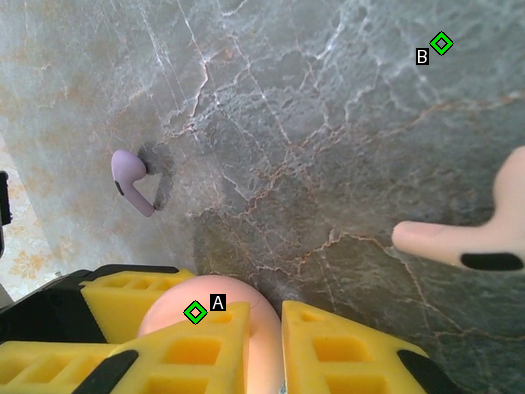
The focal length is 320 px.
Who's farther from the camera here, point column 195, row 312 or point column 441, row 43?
point column 195, row 312

